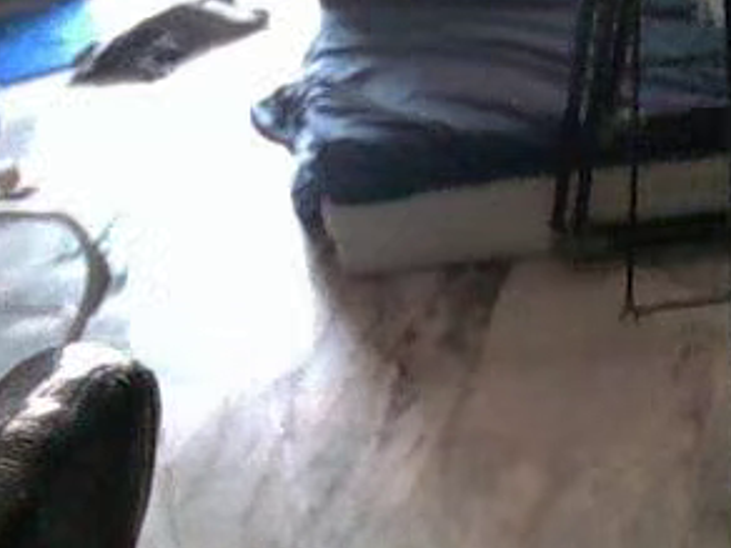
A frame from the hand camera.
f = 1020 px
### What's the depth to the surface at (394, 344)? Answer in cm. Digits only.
132.5

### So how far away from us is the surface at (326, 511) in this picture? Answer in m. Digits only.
1.095

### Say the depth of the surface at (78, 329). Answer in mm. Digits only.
1389

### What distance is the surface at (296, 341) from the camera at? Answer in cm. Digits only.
135.8

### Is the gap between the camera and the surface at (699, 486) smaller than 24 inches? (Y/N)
N

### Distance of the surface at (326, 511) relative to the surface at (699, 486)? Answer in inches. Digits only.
15.8

